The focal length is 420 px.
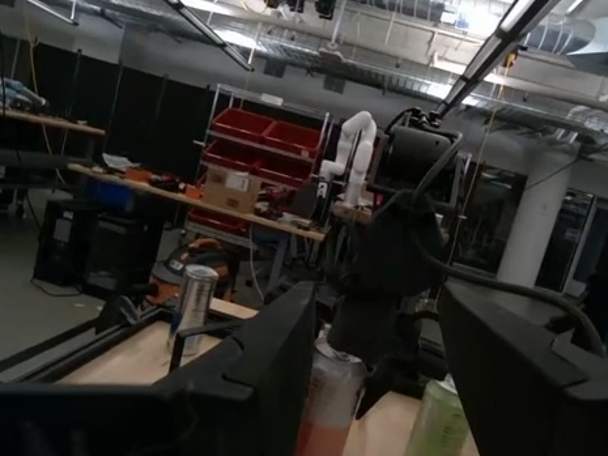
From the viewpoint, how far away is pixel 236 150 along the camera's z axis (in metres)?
4.472

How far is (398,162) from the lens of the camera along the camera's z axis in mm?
376

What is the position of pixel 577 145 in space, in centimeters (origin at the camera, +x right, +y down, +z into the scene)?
(317.3, -95.9, 462.1)

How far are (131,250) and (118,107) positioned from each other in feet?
7.687

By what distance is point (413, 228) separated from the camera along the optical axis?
0.313 meters

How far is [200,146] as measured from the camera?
4.666 metres

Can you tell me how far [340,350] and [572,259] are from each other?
5262mm

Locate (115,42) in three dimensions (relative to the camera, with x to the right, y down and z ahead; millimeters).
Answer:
(-2101, -2087, 4939)

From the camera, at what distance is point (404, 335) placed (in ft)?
1.156

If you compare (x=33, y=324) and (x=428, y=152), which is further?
(x=33, y=324)

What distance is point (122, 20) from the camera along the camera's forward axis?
498.3cm

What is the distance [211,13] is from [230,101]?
0.892m

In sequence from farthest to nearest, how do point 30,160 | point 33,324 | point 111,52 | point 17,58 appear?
point 111,52, point 17,58, point 30,160, point 33,324

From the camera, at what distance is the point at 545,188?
15.321 feet

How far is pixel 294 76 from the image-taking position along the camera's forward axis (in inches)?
194.58

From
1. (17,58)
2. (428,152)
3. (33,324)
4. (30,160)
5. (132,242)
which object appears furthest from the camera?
(17,58)

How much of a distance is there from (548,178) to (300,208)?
3239 mm

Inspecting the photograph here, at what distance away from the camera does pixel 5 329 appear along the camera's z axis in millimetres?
2286

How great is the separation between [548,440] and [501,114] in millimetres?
5339

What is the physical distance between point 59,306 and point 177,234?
1139 mm

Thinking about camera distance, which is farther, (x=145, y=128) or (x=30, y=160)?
(x=145, y=128)

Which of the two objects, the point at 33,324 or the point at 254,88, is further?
the point at 254,88

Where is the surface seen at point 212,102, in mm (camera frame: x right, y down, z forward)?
(-978, -1359, 4687)
